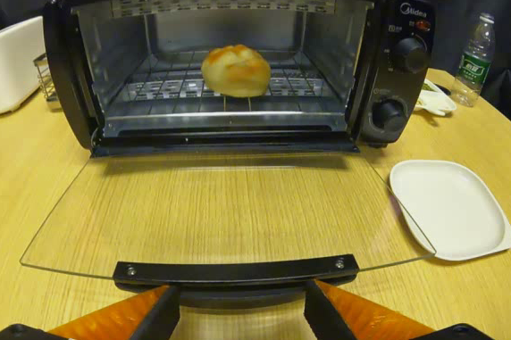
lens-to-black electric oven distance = 21 centimeters
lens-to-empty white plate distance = 22 centimeters
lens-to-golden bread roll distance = 25 centimeters
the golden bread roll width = 6 centimeters
